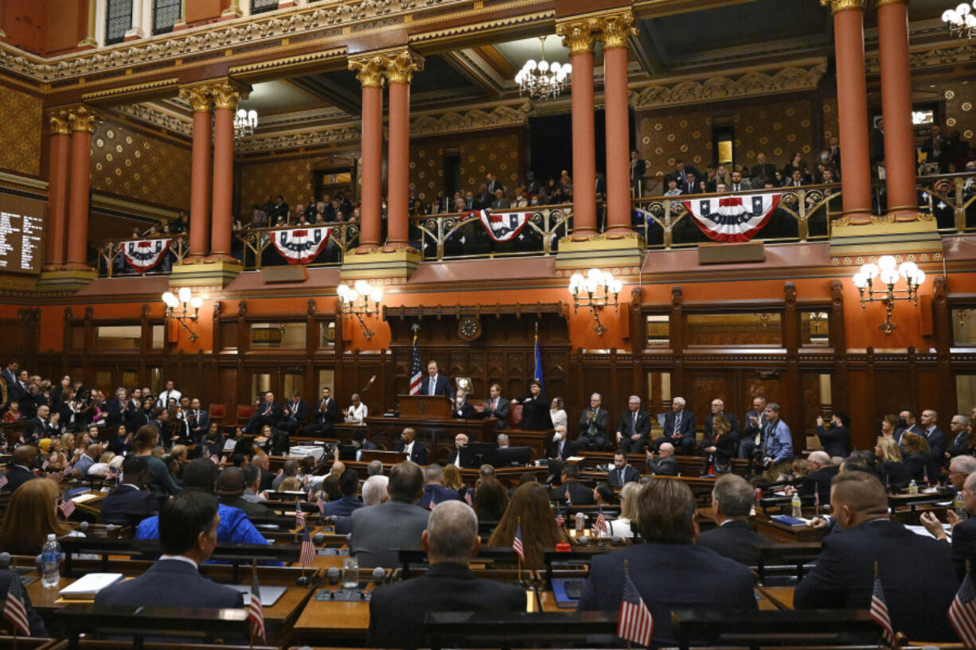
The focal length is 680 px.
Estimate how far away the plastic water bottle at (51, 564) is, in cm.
381.1
